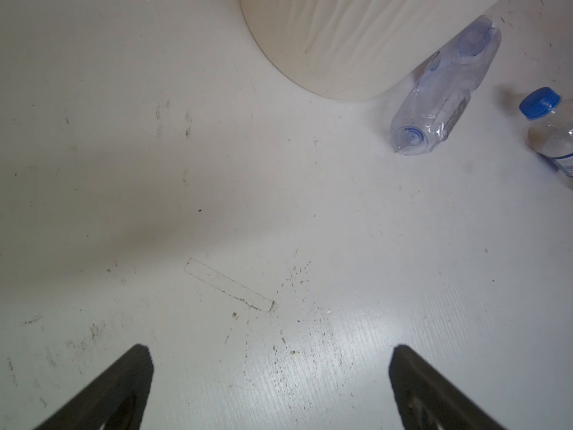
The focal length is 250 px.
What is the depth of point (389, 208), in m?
0.263
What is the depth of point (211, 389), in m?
0.203
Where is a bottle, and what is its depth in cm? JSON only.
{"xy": [430, 112], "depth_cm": 23.0}
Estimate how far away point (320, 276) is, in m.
0.236
